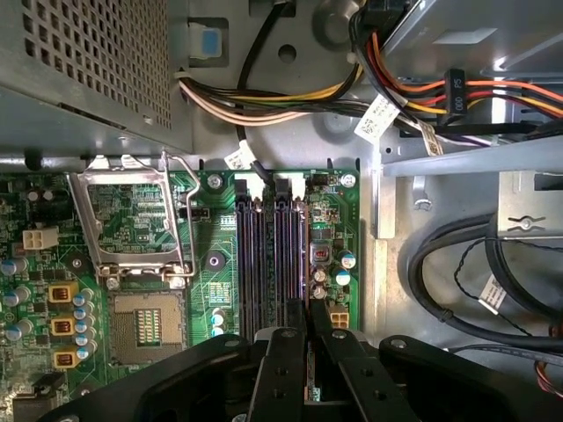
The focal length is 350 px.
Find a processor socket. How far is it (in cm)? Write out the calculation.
Pixel: (146, 331)
Opposite edges: (109, 329), (184, 326)
Apparent span = sqrt((184 - 109)^2 + (329 - 326)^2) = 75 px
Real span ≈ 4.1 cm
Depth = focal length * real span / apparent span = 350 * 4.1 / 75 = 19.1 cm
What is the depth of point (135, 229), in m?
0.188
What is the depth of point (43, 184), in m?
0.183
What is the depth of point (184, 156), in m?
0.194
